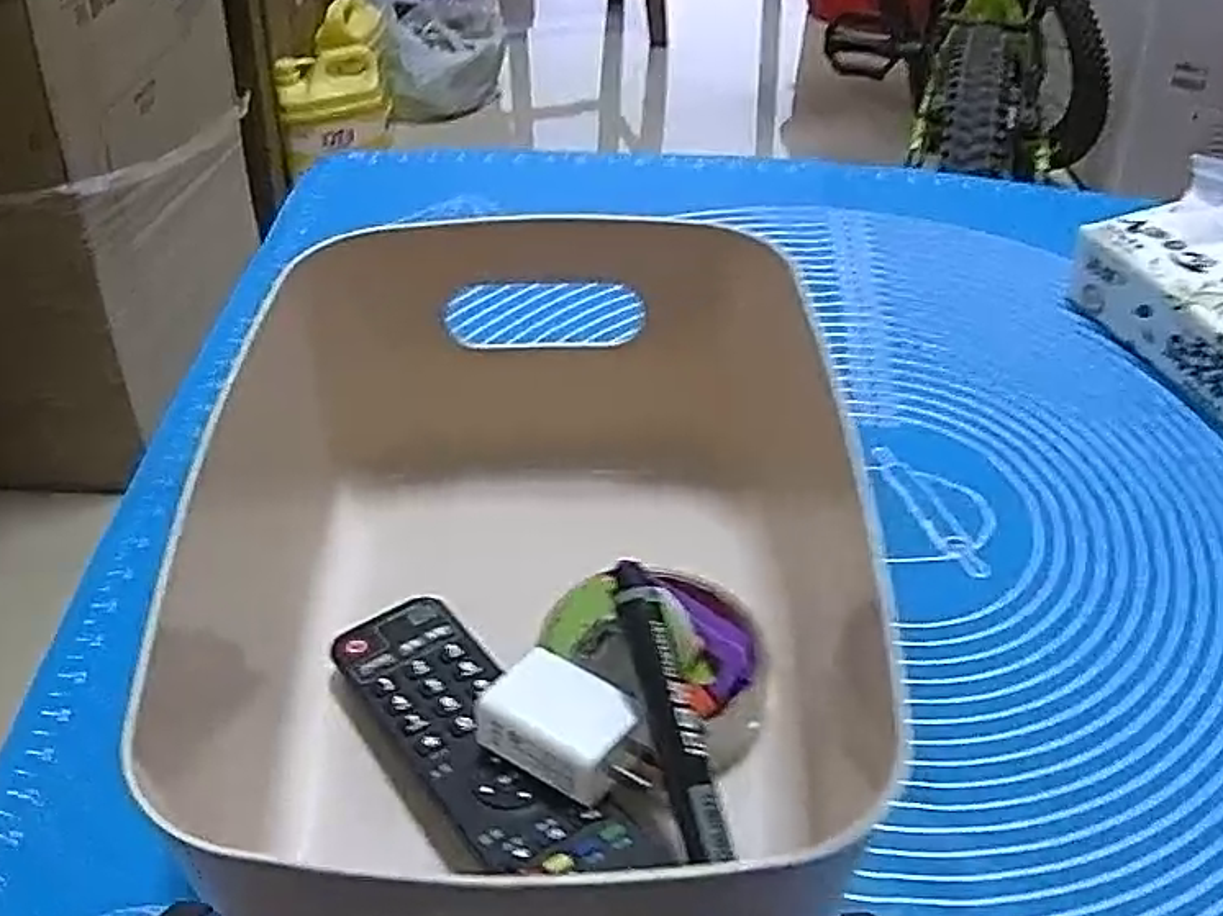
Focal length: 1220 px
Is the left half of the image free of the part of the beige plastic bin at pixel (268, 482)? Return JSON. Answer: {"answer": "no"}
Turning the picture 90 degrees anticlockwise into portrait, which half would hold the beige plastic bin at pixel (268, 482), the bottom or top? Return JSON. Answer: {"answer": "bottom"}
A point one quarter of the way from the black marker at pixel (671, 713) toward the tissue pack at pixel (1204, 313) lies on which side of the black marker at pixel (671, 713), left or right? Return JSON. Answer: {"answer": "right"}
Suppose the picture is spun 180°: on which side of the white charger plug at pixel (559, 726) does the tissue pack at pixel (1204, 313) land, left or right? Return JSON. Answer: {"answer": "left"}
To shift the view from the black remote at pixel (440, 730) toward the black marker at pixel (671, 713), should the camera pan left or right? Return JSON. Answer: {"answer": "right"}
